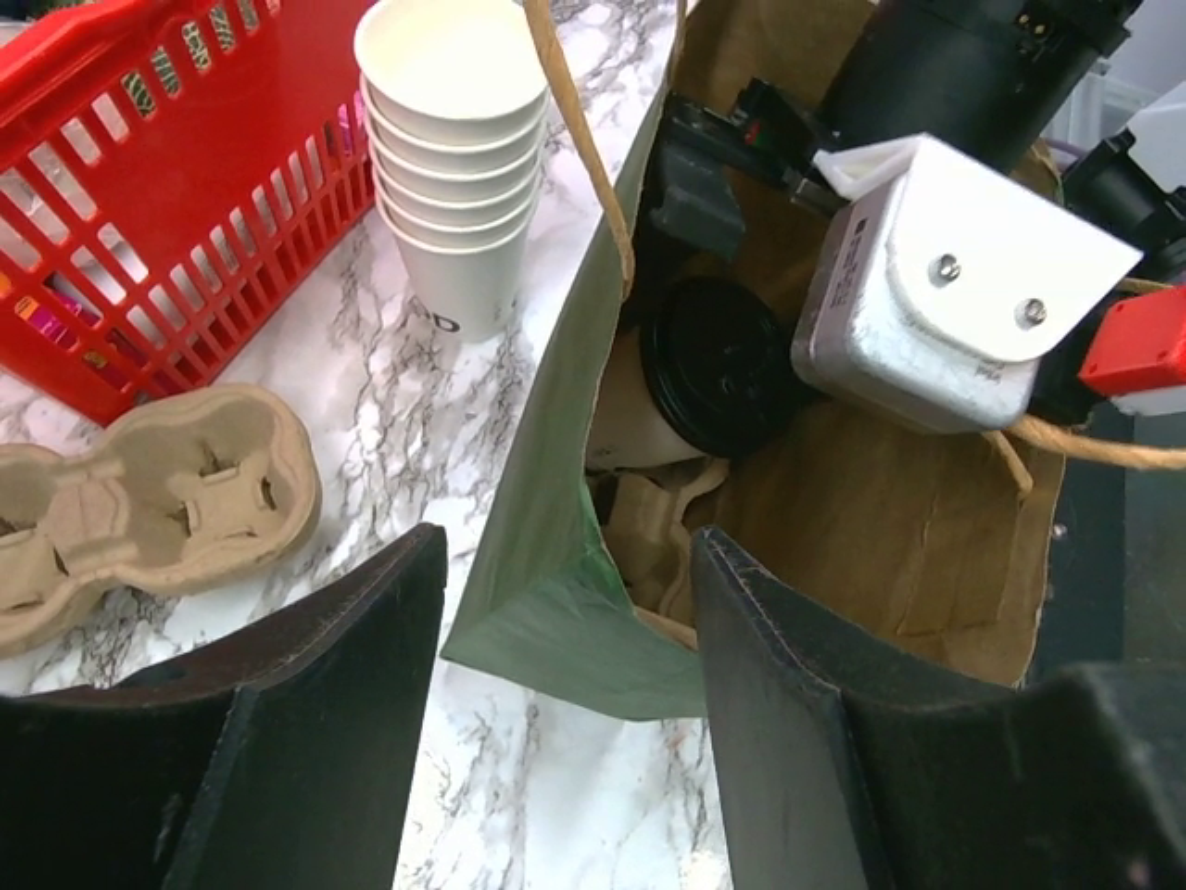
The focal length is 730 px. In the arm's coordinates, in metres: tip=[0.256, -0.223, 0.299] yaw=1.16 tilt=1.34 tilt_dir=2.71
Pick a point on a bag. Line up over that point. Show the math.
Bag: pixel (855, 546)
Spot straight below the gripper: (547, 715)
Offset right in the picture: about 0.117 m
Offset up in the picture: about 0.044 m
Picture right, in the arm's axes = (cos(yaw), sin(yaw)) = (cos(1.16), sin(1.16)) = (0.399, 0.917)
Picture up, in the arm's axes = (-sin(yaw), cos(yaw)) = (-0.917, 0.399)
Move = offset right * picture right + offset up * picture up = 0.117 * (0.399, 0.917) + 0.044 * (-0.917, 0.399) = (0.006, 0.125) m
Goal = tip + move = (0.256, -0.223) + (0.006, 0.125) = (0.262, -0.098) m
Length of the move = sqrt(0.006^2 + 0.125^2) = 0.125 m
Lined up already (within 0.02 m)? 0.125 >= 0.02, so no
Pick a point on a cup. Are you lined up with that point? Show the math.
Cup: pixel (451, 65)
Spot straight below the gripper: (547, 715)
Offset right in the picture: about -0.053 m
Offset up in the picture: about 0.250 m
Picture right, in the arm's axes = (cos(yaw), sin(yaw)) = (cos(1.16), sin(1.16)) = (0.399, 0.917)
Picture up, in the arm's axes = (-sin(yaw), cos(yaw)) = (-0.917, 0.399)
Move = offset right * picture right + offset up * picture up = -0.053 * (0.399, 0.917) + 0.250 * (-0.917, 0.399) = (-0.250, 0.051) m
Goal = tip + move = (0.256, -0.223) + (-0.250, 0.051) = (0.006, -0.172) m
Length of the move = sqrt((-0.250)^2 + 0.051^2) = 0.255 m
Lined up (within 0.02 m)? 0.255 >= 0.02, so no
